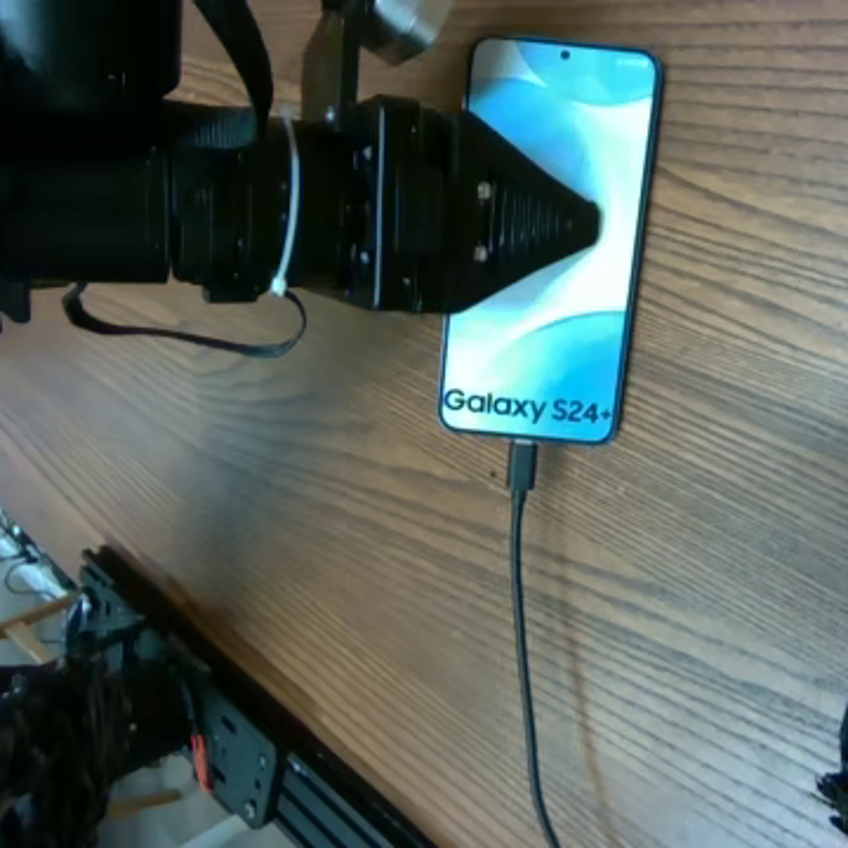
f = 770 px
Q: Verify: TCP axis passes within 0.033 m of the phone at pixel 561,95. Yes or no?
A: No
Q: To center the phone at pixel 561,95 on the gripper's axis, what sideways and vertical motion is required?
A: Move the gripper 28 mm to the right and 63 mm up.
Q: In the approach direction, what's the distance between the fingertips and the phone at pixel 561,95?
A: Roughly 269 mm ahead of the tips.
